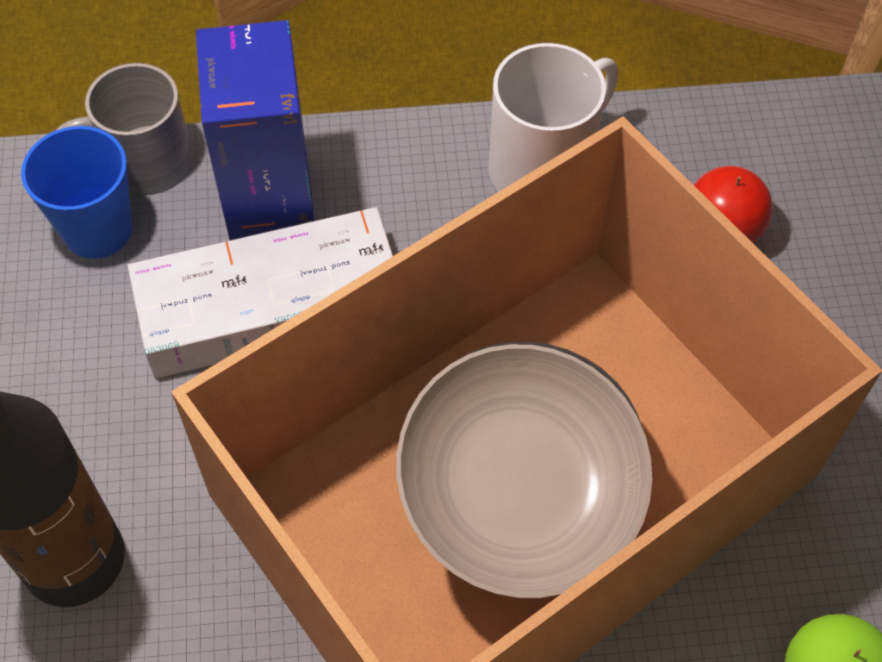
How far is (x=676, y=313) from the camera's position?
3.447 feet

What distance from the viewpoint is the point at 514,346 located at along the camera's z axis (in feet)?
3.07

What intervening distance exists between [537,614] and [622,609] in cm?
14.8

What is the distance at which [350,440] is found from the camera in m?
1.02

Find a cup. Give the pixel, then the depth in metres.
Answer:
[80, 180], 1.110 metres

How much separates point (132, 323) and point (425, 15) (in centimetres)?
113.3

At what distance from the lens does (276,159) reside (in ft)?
3.34

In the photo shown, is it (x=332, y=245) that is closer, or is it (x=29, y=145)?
(x=332, y=245)

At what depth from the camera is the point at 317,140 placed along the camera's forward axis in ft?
3.85

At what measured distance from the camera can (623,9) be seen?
82.16 inches

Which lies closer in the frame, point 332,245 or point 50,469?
point 50,469

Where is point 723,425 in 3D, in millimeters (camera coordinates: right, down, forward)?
(219, 73, 1033)

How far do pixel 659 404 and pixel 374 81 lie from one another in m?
1.09

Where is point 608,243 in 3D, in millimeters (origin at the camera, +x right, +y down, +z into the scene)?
(136, -71, 1085)

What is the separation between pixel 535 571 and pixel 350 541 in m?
0.15

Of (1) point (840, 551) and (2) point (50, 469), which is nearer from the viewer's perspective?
(2) point (50, 469)

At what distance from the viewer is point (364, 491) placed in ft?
3.29

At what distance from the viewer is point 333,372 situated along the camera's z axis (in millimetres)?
968

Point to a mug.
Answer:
(137, 109)
